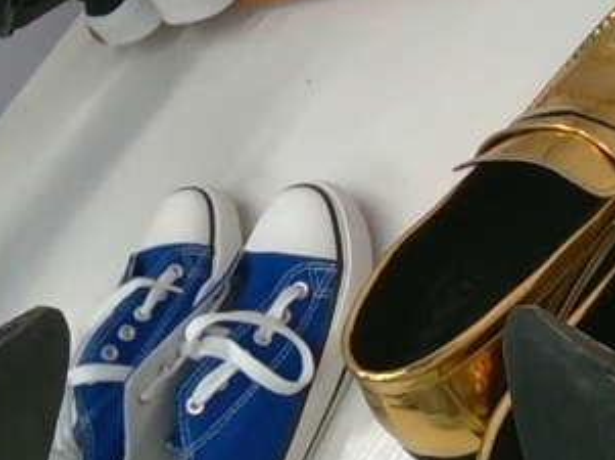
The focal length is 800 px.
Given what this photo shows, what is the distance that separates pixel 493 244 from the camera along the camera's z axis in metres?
0.336

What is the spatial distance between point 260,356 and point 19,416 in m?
0.303

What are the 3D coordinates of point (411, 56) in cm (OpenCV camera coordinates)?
(6.9, -11.5, 52.9)

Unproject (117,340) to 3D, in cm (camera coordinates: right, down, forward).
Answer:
(-10.9, 6.3, 46.0)

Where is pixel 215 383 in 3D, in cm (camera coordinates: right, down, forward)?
(-4.7, 7.8, 41.1)

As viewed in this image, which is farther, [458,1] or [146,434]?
[458,1]

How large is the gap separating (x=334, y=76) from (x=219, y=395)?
25.4 centimetres

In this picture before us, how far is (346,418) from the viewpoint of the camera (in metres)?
0.425

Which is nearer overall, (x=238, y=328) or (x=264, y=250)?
(x=238, y=328)

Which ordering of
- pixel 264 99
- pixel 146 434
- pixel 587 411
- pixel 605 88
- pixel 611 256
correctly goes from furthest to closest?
pixel 264 99 > pixel 146 434 > pixel 605 88 > pixel 611 256 > pixel 587 411

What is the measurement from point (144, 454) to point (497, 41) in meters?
0.316

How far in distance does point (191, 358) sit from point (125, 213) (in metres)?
0.242

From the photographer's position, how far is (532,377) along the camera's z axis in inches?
5.26

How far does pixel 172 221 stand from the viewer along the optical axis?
0.517m

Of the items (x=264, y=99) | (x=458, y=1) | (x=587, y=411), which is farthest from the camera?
(x=264, y=99)

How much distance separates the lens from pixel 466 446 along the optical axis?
1.079ft

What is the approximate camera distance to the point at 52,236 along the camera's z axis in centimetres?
68.5

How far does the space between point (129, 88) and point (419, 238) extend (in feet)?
1.476

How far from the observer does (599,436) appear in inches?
4.10

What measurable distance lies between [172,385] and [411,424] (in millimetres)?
155

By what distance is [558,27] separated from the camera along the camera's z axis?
467 millimetres

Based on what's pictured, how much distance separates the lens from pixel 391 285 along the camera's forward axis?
33.9 cm

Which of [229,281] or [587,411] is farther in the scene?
[229,281]
